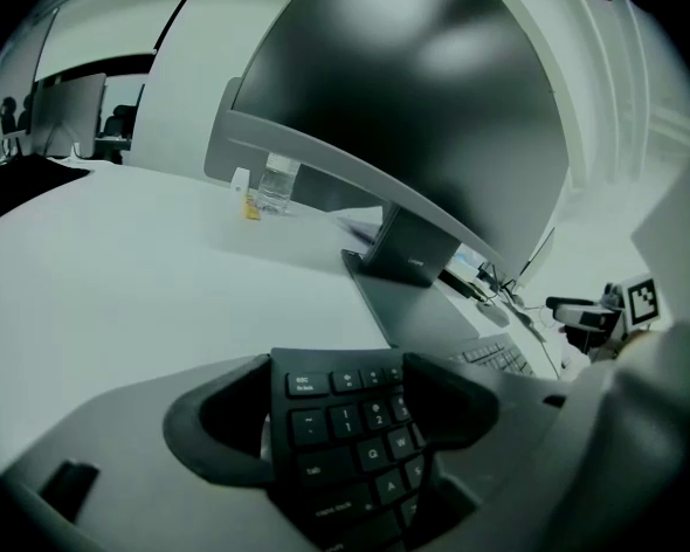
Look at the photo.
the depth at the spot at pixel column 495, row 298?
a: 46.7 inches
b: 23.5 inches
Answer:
b
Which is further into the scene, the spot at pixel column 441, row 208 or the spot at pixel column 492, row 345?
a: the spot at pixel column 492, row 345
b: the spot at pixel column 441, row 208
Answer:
a
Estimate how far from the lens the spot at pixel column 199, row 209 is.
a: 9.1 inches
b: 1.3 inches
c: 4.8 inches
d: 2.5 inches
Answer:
a
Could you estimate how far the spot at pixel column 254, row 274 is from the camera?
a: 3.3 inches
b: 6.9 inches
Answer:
b
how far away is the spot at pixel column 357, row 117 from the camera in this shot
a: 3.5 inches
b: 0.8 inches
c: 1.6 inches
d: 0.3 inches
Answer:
a
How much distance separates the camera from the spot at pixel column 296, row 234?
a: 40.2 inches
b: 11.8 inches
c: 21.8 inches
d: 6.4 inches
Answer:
b
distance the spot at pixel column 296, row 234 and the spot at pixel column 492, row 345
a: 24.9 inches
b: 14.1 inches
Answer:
b
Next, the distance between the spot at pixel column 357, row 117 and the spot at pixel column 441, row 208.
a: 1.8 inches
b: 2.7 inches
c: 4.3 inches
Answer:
c
